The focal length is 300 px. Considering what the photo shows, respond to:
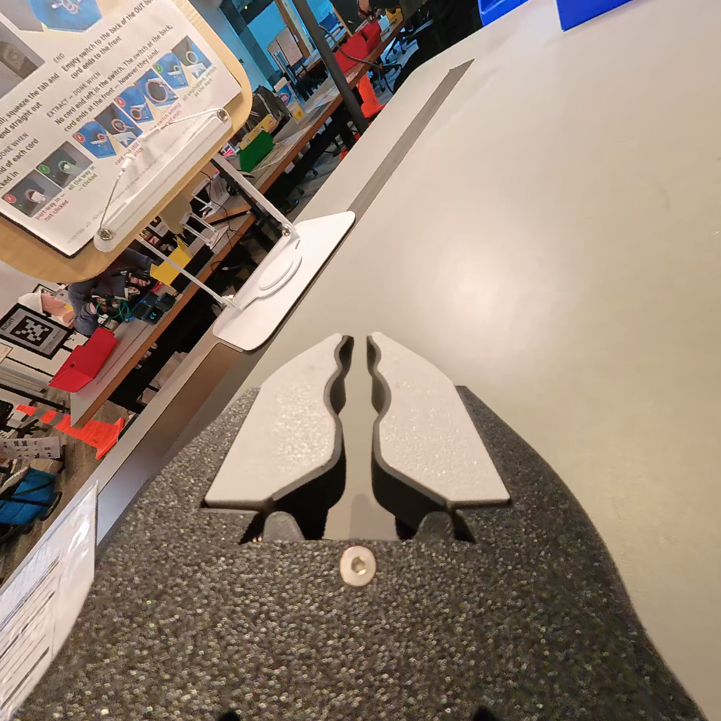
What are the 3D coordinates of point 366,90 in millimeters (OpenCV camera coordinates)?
(71, -3305, 3701)

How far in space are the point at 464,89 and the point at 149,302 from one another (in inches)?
56.55

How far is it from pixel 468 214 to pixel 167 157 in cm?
34.0

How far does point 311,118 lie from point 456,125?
71.31 inches

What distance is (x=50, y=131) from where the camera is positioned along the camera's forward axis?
11.55 inches

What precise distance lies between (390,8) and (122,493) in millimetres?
2643

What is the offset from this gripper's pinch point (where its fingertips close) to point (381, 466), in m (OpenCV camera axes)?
(0.005, 0.035, -0.073)

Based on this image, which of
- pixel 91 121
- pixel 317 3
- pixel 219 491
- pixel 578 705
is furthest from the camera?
pixel 317 3

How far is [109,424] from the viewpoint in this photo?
275.3cm

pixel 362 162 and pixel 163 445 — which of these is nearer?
pixel 163 445

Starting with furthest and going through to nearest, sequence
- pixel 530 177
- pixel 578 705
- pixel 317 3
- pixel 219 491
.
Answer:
pixel 317 3 > pixel 530 177 > pixel 219 491 > pixel 578 705

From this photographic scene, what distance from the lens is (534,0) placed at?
0.46 meters

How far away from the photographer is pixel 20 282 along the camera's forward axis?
4.33m

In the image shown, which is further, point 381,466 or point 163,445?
point 163,445

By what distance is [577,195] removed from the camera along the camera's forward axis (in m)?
0.21

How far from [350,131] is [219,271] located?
1429 mm

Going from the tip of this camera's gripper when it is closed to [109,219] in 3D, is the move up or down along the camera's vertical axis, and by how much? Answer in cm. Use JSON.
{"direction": "up", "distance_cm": 13.5}

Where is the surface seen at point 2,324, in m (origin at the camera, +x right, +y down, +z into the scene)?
(-2.184, -0.221, 1.845)

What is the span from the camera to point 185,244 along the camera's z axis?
1.83 meters

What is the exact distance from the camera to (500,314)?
7.54 inches

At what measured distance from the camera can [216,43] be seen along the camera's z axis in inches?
13.94

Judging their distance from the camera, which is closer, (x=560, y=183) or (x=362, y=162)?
(x=560, y=183)

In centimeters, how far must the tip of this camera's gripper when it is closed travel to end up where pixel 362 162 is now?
47.2

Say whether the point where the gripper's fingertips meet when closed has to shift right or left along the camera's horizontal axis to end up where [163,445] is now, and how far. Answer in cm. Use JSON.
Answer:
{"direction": "left", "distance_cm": 22.0}

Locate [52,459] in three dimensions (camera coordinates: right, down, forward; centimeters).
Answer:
(-316.5, 101.8, 311.1)

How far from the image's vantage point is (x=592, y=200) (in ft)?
0.66

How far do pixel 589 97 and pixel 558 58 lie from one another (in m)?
0.12
